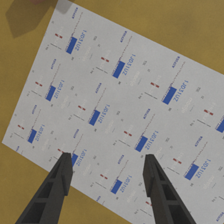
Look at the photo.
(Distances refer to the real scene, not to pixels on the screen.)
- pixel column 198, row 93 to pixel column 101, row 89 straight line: 11.0 centimeters
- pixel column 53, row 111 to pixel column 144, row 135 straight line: 12.1 centimeters
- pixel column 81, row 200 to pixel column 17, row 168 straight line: 10.3 centimeters
